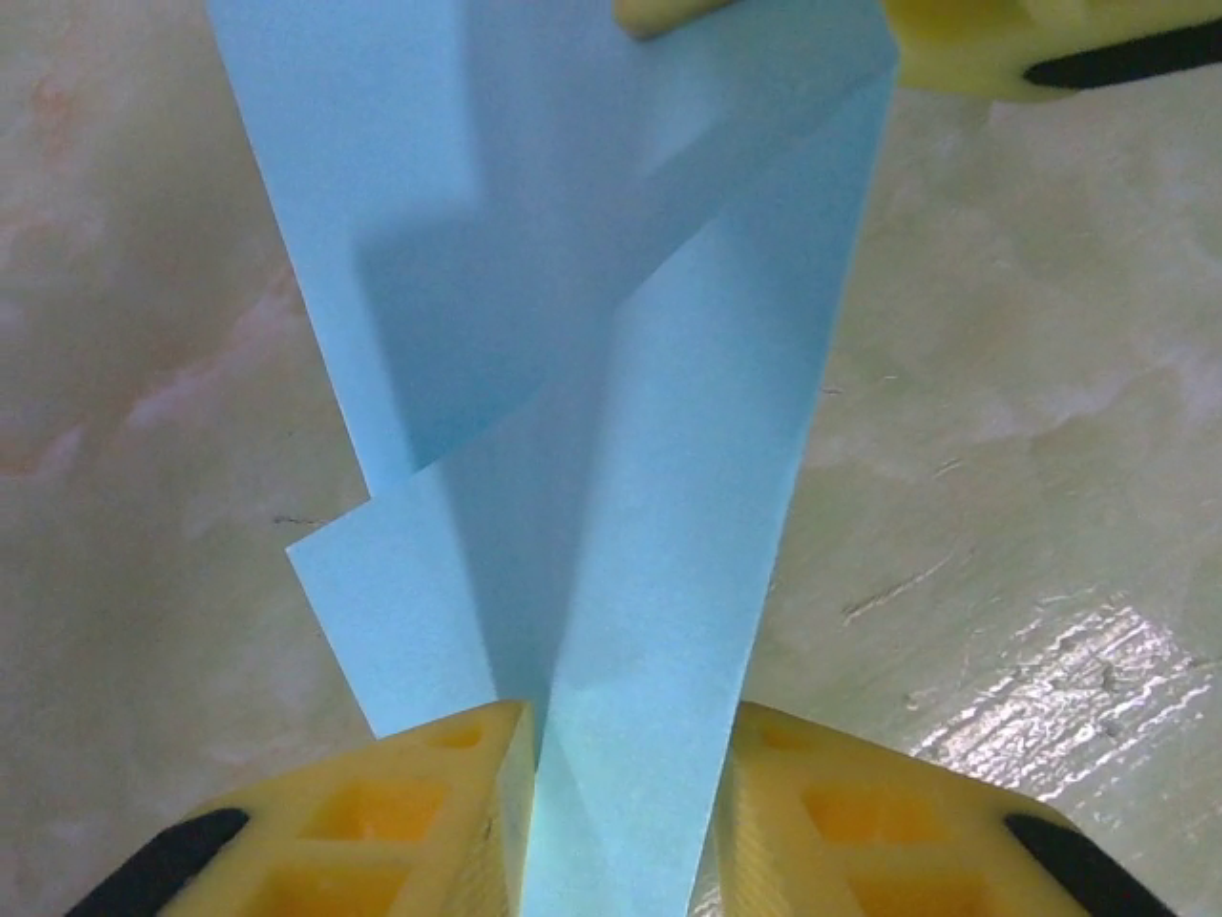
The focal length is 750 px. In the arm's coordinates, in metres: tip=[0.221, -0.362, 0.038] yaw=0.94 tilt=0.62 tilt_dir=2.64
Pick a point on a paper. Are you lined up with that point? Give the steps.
Paper: pixel (569, 237)
Going straight down, the gripper lands at: (619, 692)
Offset right in the image: about -0.009 m
Offset up in the image: about 0.064 m
Image right, in the arm's axes = (cos(yaw), sin(yaw)) = (cos(0.94), sin(0.94)) = (0.590, 0.808)
Image up, in the arm's axes = (-sin(yaw), cos(yaw)) = (-0.808, 0.590)
Move = offset right * image right + offset up * image up = -0.009 * (0.590, 0.808) + 0.064 * (-0.808, 0.590) = (-0.057, 0.030) m
New position = tip + move = (0.221, -0.362) + (-0.057, 0.030) = (0.164, -0.332) m
Length of the move = sqrt((-0.057)^2 + 0.030^2) = 0.064 m
Lined up (within 0.02 m)? 0.064 >= 0.02, so no
